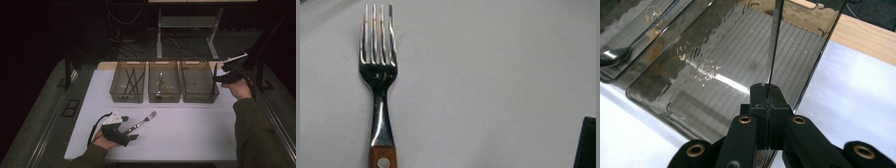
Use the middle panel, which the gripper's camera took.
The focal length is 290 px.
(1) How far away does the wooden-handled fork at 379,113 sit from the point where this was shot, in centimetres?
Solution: 15.4 centimetres or so.
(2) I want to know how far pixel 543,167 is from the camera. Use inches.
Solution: Estimated at 6.3 inches.
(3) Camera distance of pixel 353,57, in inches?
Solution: Roughly 7.3 inches from the viewpoint.
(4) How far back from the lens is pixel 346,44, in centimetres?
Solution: Maybe 19.2 centimetres.
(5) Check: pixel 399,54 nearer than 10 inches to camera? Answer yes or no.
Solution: yes
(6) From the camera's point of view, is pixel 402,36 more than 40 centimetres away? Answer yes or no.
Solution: no
